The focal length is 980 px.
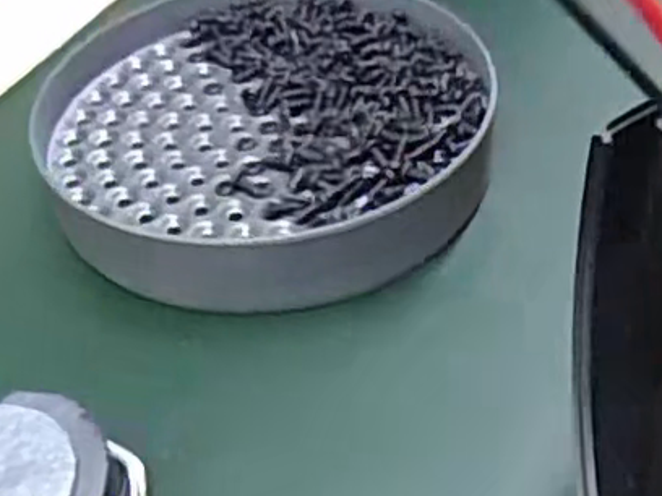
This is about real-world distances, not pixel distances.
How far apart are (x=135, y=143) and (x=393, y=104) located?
66 mm

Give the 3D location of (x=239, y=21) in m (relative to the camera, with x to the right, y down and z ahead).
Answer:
(-0.025, -0.062, 0.284)

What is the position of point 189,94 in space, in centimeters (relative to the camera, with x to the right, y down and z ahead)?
(-3.8, -4.0, 26.9)

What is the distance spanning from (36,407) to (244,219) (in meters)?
0.075

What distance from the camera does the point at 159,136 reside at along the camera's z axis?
0.841ft

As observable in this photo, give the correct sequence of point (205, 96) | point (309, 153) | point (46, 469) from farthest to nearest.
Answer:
point (205, 96) > point (309, 153) > point (46, 469)

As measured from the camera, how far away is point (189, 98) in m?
0.269

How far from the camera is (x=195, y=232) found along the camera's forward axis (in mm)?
227

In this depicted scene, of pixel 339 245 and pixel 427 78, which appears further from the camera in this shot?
pixel 427 78

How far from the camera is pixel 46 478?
159 mm

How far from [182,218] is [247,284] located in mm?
28

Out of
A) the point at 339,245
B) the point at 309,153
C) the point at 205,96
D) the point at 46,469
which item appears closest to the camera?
the point at 46,469

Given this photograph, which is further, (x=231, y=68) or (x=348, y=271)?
(x=231, y=68)

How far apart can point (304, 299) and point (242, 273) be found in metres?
0.016

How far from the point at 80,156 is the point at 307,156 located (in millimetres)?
59

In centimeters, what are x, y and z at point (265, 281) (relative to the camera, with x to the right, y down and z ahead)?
(-1.4, 0.7, 21.5)

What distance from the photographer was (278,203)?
0.230 metres

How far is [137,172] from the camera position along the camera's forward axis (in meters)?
0.246

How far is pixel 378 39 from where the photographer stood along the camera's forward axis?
0.897ft

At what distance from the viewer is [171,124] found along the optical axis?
260 mm

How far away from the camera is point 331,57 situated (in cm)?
26.9

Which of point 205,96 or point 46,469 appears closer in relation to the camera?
point 46,469
